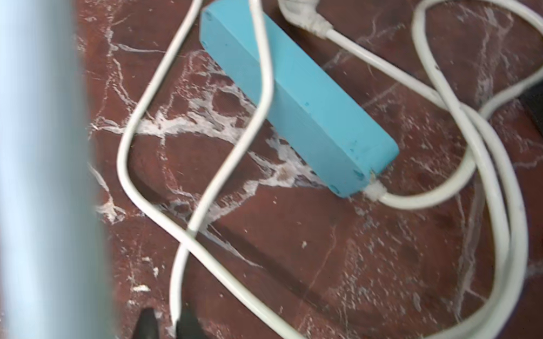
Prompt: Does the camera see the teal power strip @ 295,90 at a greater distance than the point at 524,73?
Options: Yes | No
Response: No

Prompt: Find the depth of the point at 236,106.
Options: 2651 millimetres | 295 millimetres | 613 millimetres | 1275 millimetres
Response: 295 millimetres

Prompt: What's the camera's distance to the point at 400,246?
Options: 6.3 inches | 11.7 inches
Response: 11.7 inches

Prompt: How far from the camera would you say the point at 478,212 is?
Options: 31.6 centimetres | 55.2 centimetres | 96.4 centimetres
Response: 31.6 centimetres

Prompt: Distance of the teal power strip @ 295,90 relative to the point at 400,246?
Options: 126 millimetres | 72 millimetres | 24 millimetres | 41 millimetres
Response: 126 millimetres

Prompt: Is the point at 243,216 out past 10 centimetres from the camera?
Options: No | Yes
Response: Yes

